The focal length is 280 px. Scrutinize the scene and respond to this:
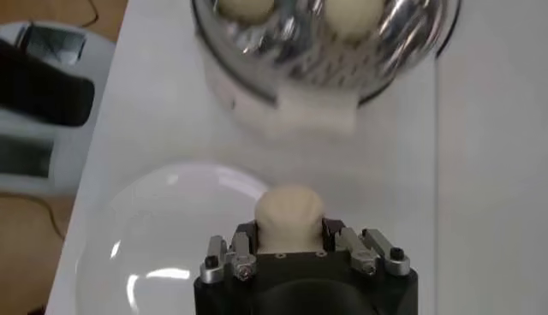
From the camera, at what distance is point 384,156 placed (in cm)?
52.9

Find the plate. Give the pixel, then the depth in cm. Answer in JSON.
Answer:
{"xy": [163, 235], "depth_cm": 41.7}

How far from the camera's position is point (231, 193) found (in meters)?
0.441

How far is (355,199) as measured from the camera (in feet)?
1.640

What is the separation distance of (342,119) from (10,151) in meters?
0.998

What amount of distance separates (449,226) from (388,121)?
0.717ft

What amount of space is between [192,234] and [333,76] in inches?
11.99

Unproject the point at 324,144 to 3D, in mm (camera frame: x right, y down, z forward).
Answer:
(85, -33, 507)

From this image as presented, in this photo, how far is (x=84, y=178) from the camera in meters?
0.413

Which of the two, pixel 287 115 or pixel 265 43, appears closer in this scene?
pixel 287 115

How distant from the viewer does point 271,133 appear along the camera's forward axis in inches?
14.10

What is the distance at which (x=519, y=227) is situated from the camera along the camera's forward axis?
1.228ft

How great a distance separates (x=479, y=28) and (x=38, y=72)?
103.6 cm

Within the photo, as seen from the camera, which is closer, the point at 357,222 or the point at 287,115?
the point at 287,115

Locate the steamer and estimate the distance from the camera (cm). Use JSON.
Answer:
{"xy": [325, 43], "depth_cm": 36.5}

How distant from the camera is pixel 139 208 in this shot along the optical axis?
409 millimetres

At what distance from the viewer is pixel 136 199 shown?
15.98 inches

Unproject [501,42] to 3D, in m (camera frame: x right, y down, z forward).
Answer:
(0.362, -0.194, 0.449)

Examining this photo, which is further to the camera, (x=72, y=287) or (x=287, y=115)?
(x=72, y=287)
